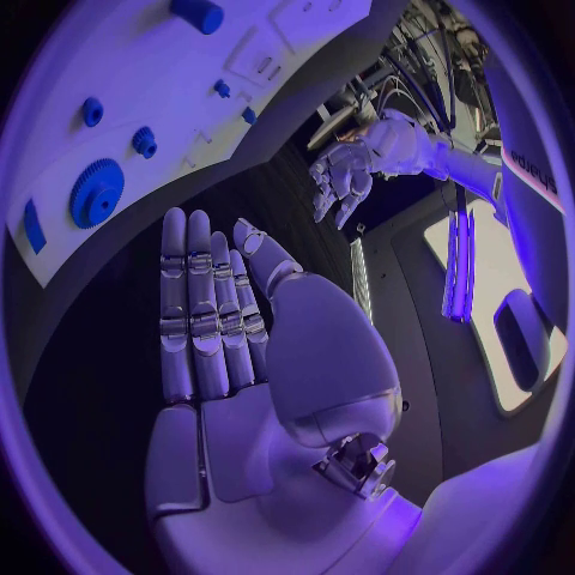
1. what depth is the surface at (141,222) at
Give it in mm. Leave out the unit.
220
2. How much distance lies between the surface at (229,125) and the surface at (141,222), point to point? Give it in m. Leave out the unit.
0.210
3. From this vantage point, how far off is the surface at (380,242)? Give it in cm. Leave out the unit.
248.7
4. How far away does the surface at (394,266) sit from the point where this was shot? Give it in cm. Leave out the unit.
196.7
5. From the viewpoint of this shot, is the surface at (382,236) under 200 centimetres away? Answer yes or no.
No.
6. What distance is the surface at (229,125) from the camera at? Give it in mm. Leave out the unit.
217
